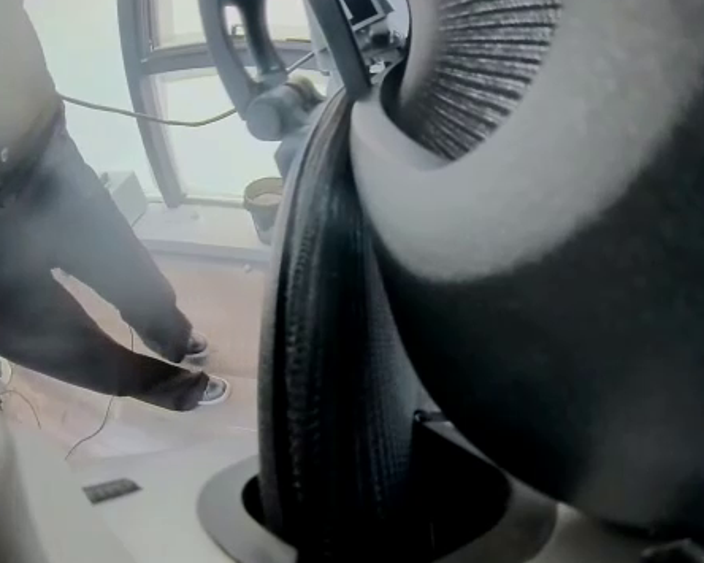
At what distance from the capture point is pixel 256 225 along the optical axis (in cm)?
110.1

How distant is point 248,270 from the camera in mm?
1206

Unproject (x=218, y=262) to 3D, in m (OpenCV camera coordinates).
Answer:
(-0.707, -0.106, 1.193)

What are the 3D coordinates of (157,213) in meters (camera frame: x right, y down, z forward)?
(-1.155, -0.417, 1.212)

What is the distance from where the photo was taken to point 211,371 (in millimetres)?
945

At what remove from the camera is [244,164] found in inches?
46.76

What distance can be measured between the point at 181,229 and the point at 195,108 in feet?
2.036

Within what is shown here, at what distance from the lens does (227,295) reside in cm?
112.0

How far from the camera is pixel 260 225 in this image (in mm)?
1101

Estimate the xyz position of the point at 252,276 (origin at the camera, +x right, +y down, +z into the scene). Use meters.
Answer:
(-0.509, -0.028, 1.196)

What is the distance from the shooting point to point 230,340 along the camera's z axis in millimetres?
1027

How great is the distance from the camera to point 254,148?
3.693 ft

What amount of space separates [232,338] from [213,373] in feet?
0.582

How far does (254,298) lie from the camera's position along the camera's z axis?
1140 mm

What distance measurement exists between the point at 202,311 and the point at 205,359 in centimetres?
23.0

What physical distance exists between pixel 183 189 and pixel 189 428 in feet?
4.186

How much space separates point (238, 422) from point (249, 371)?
0.725 feet

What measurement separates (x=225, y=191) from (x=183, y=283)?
0.575 metres
